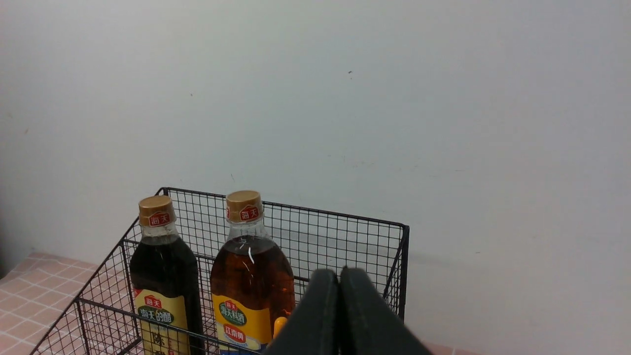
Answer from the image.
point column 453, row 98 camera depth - 55 cm
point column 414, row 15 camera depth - 54 cm
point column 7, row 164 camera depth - 97 cm
